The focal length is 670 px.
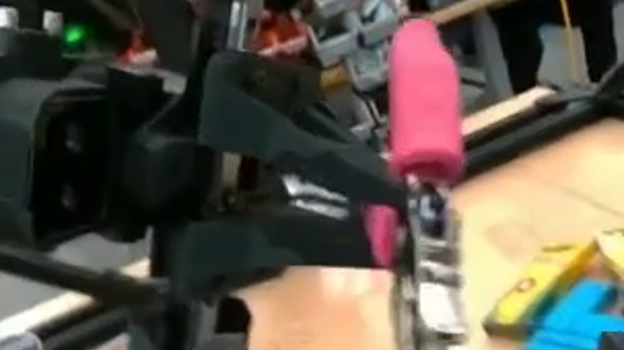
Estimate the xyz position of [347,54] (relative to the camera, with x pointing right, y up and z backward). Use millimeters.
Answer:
(124, 402, -2296)

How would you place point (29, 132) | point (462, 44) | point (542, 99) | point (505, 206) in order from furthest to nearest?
point (462, 44) → point (542, 99) → point (505, 206) → point (29, 132)

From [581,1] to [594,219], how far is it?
8.664 ft

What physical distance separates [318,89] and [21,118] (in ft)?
0.331

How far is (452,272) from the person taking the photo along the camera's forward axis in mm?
147

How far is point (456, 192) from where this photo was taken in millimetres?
662

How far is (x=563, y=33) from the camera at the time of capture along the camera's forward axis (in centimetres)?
286.3

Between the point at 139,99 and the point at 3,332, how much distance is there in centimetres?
62.7

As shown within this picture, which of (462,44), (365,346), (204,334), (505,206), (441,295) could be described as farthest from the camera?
(462,44)

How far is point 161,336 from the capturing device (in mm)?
234

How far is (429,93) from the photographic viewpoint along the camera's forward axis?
0.602 ft

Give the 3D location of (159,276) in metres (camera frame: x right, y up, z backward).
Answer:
(-0.053, -0.036, -0.234)

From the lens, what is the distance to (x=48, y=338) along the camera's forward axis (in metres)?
0.659

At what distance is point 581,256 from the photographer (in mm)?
445

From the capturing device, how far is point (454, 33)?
272.2cm

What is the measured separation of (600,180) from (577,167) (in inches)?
1.59

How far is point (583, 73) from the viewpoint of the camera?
2920mm

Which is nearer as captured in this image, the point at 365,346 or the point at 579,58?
the point at 365,346

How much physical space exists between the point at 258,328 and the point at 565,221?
27.2cm

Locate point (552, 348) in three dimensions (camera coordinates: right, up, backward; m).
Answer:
(0.142, -0.102, -0.373)

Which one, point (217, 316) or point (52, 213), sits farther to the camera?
point (217, 316)

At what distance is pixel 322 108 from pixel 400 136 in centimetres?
7.2

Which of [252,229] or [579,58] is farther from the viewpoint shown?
[579,58]
